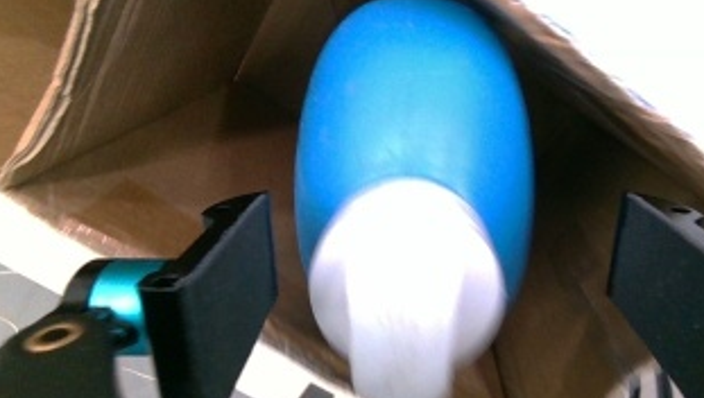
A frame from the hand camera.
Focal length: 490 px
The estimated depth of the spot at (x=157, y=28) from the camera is 0.144 meters.
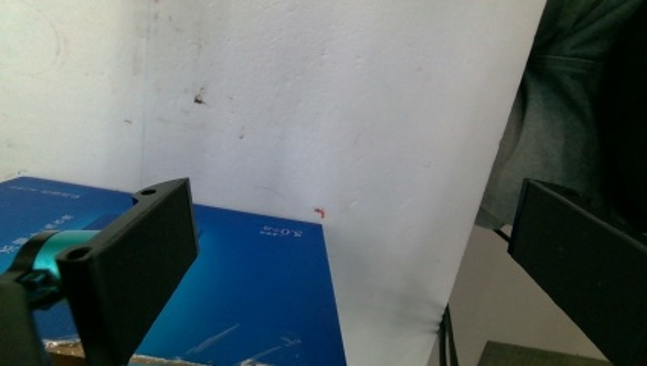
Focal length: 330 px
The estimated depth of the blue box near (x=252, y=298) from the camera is 0.175 meters.
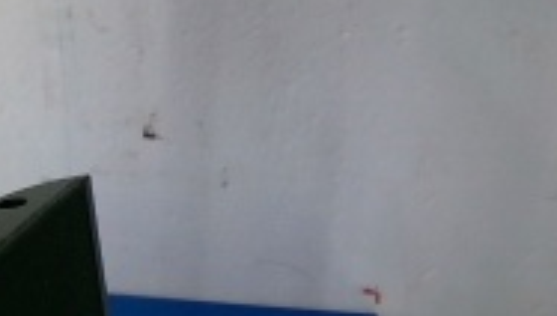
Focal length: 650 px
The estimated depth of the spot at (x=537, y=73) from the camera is 0.291 meters.
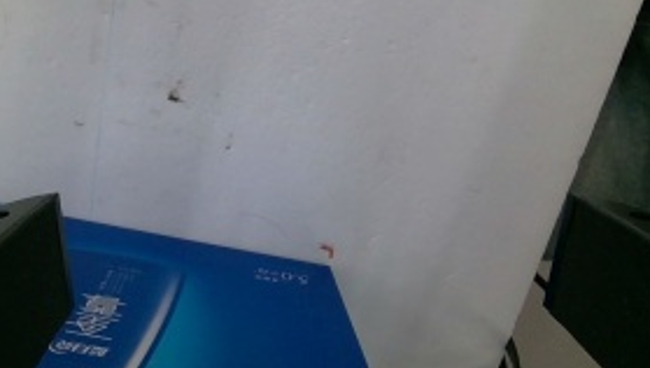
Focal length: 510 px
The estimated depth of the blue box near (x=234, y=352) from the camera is 0.210 meters.
